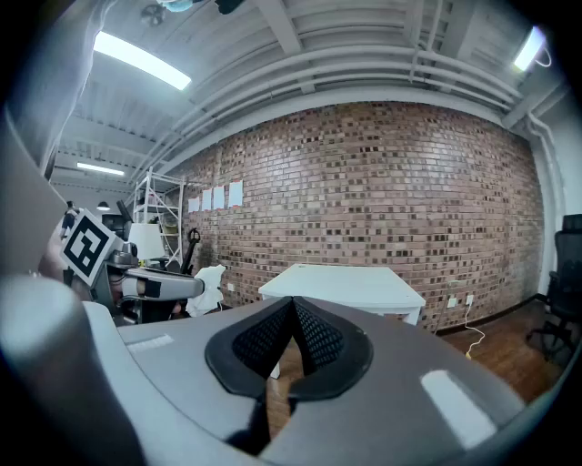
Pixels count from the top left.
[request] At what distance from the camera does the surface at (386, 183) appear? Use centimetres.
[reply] 98.7
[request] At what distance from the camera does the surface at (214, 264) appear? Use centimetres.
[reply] 162.3
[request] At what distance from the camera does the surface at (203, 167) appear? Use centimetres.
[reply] 176.2
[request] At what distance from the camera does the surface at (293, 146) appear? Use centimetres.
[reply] 127.2
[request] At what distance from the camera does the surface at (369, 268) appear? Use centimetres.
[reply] 98.0
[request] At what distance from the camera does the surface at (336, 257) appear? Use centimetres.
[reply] 112.8
